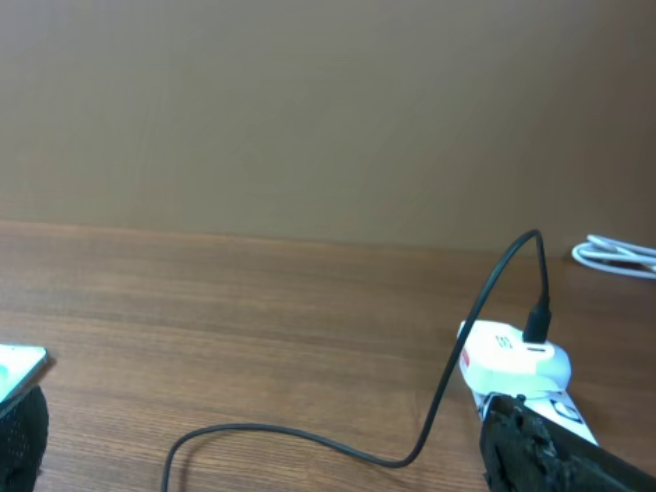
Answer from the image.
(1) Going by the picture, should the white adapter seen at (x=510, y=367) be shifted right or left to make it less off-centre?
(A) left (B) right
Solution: A
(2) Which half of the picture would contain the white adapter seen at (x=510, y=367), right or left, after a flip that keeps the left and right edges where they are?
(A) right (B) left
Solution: A
